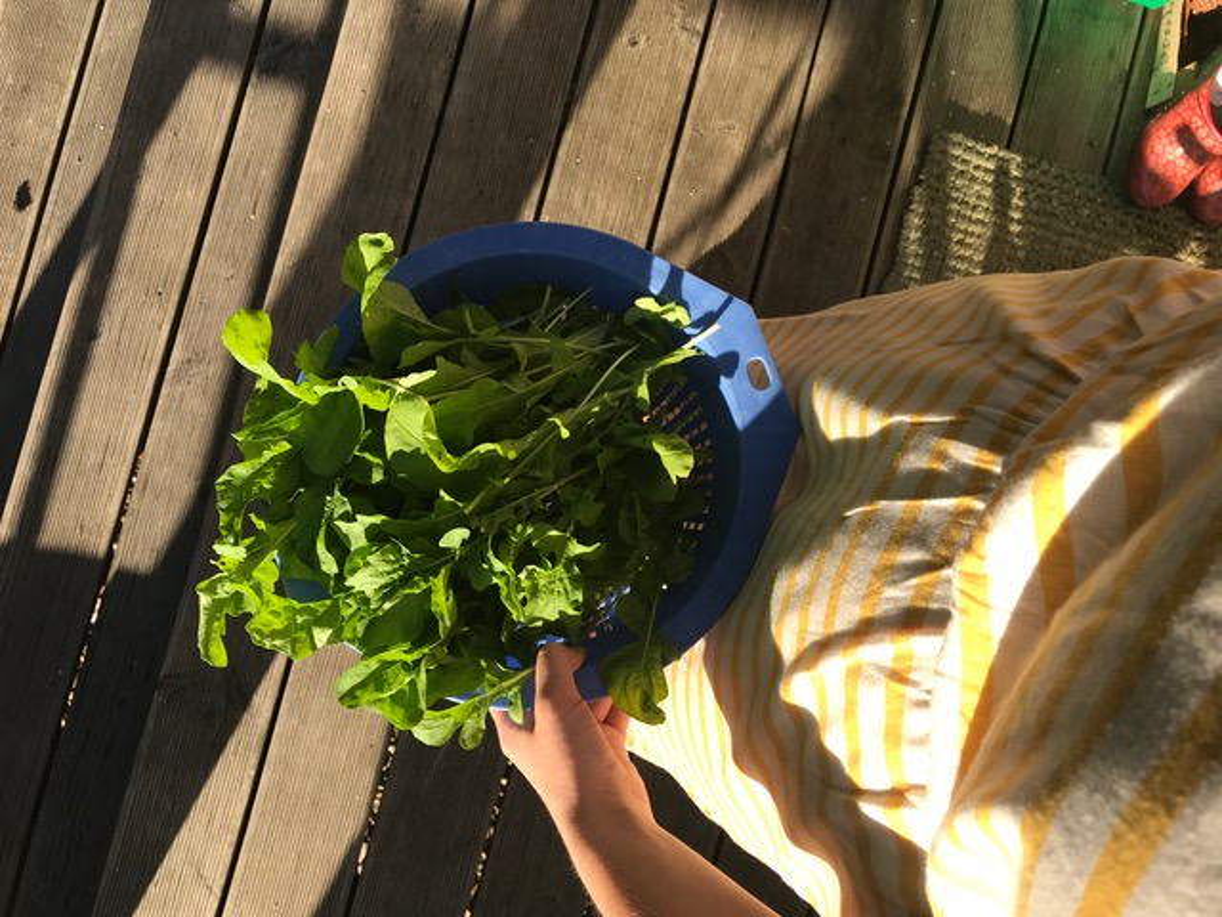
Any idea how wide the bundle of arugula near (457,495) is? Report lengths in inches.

~9.8 in.

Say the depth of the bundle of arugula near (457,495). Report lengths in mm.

~717 mm.

